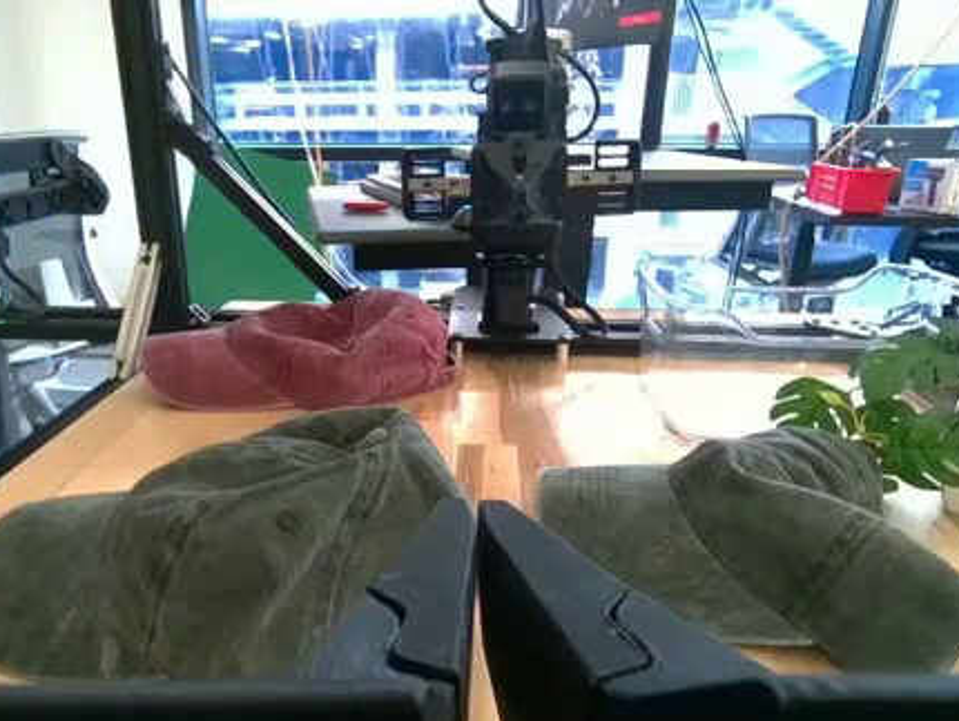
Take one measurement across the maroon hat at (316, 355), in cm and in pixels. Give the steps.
Actual size ≈ 26.4 cm
Edges: (150, 383), (447, 334)
Size in pixels = √((447 − 150)² + (383 − 334)²) = 301 px
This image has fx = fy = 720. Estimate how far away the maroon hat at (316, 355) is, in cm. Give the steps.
Distance = focal length × actual size / size in pixels = 720 × 26.4 / 301 = 63.1 cm
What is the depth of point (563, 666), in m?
0.067
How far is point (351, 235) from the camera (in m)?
1.136
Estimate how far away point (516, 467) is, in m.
0.534
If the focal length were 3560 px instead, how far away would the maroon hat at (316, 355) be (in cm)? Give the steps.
Distance = focal length × actual size / size in pixels = 3560 × 26.4 / 301 = 312.2 cm
